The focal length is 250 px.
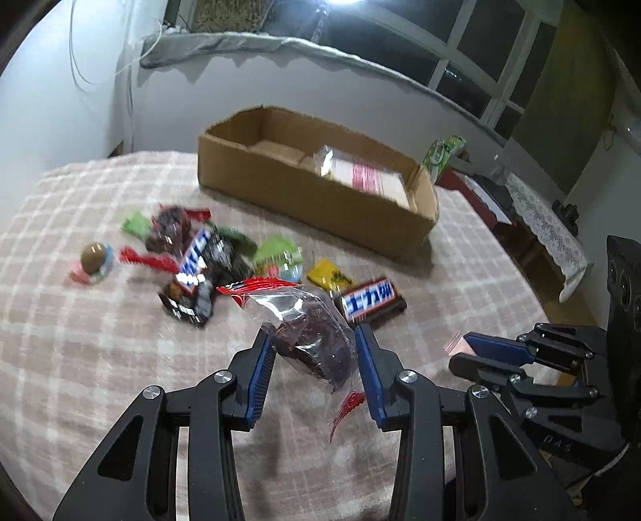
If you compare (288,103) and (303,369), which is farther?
(288,103)

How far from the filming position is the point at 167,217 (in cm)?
16.6

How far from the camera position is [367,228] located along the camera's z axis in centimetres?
23.2

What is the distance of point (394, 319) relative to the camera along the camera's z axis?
202mm

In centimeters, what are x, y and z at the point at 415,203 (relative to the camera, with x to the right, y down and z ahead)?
(13.3, -8.5, 30.4)

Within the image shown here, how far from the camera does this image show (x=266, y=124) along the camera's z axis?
33.2 centimetres

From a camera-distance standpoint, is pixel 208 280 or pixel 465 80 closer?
pixel 208 280

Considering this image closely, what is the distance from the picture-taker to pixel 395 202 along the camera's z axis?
202 mm

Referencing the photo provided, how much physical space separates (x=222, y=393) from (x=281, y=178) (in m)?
0.190

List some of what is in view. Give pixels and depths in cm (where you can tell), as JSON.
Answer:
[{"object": "yellow packet", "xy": [329, 275], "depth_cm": 20.9}, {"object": "cardboard box", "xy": [313, 200], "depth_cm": 22.5}, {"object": "green jelly cup", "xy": [280, 256], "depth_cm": 18.8}, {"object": "table", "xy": [100, 360]}, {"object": "round foil sweet", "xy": [93, 258]}]

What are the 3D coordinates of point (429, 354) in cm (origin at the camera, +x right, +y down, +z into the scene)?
(9.7, 7.5, 18.6)

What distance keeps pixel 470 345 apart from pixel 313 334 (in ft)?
0.422

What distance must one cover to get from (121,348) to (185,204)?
159mm

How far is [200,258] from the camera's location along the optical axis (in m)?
0.166

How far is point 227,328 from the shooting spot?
0.520 ft

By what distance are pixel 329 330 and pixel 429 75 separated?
1918 millimetres

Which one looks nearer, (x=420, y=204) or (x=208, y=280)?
(x=208, y=280)

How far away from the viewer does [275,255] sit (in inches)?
7.49
